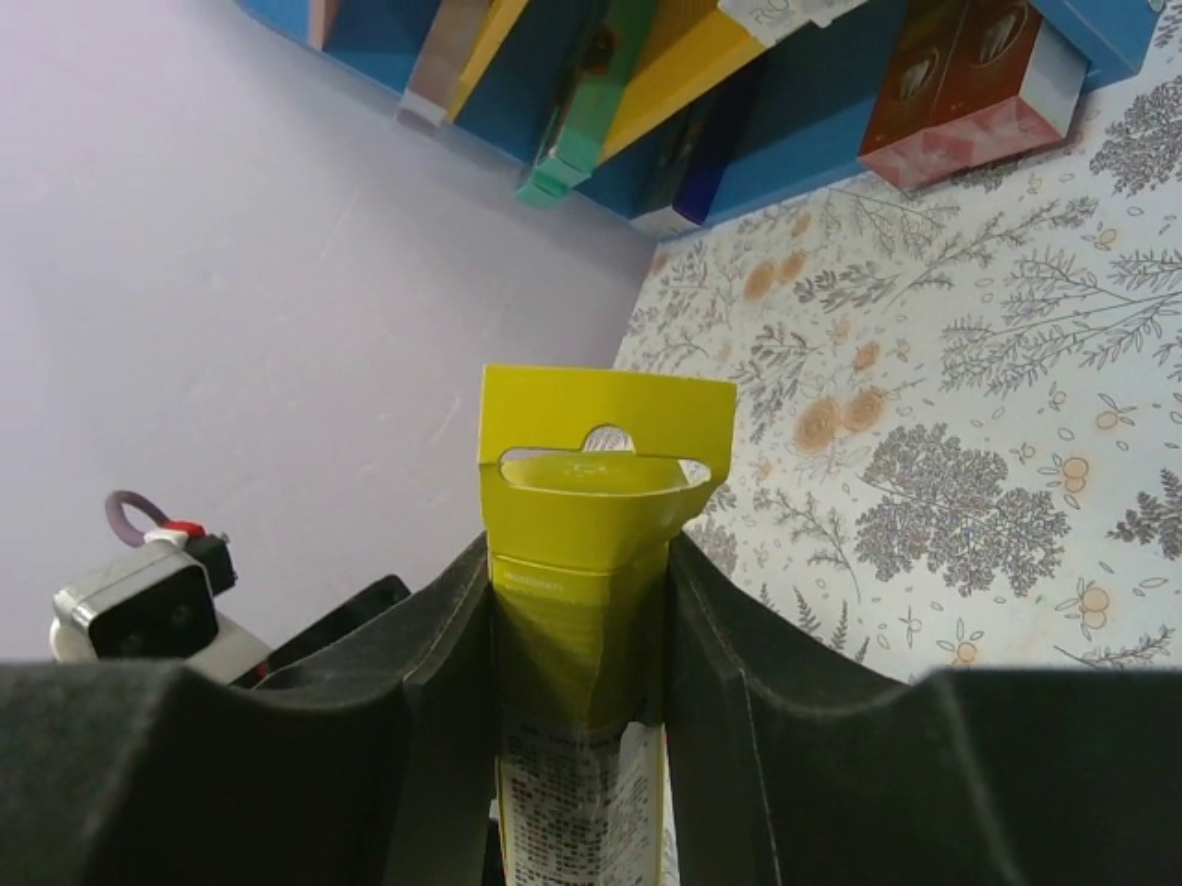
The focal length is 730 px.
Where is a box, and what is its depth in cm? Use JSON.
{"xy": [1007, 102], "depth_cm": 36.1}
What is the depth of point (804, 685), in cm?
7.0
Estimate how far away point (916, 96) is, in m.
0.426
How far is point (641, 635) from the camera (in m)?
0.120
